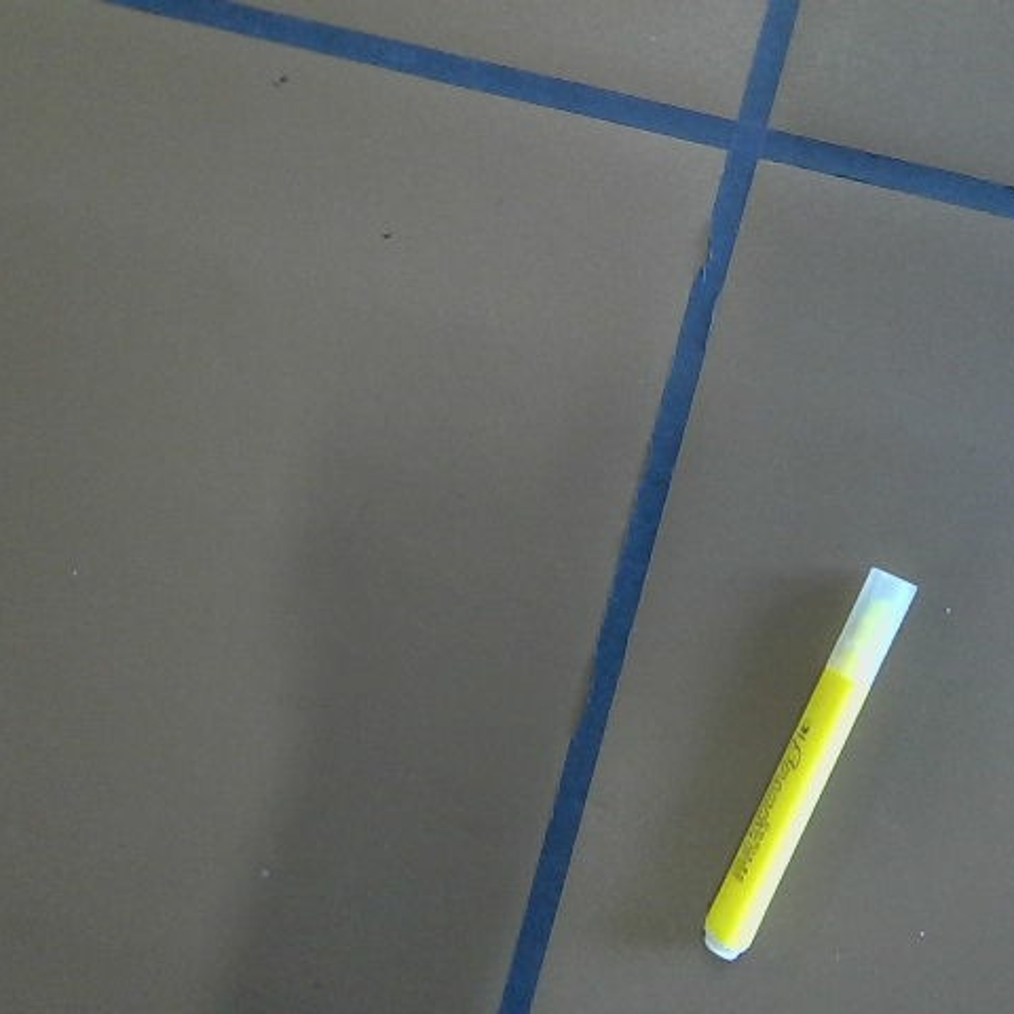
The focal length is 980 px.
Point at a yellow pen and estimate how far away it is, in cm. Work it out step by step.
Position in the image: (833, 708)
Endpoints: (718, 953), (894, 578)
Size in the image = √((894 - 718)² + (953 - 578)²) = 414 px
Real size ≈ 13.3 cm
Distance from the camera = focal length · real size / size in the image = 980 · 13.3 / 414 = 31.5 cm
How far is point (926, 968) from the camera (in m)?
0.318
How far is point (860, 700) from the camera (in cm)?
31.1
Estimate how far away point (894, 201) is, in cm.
32.1
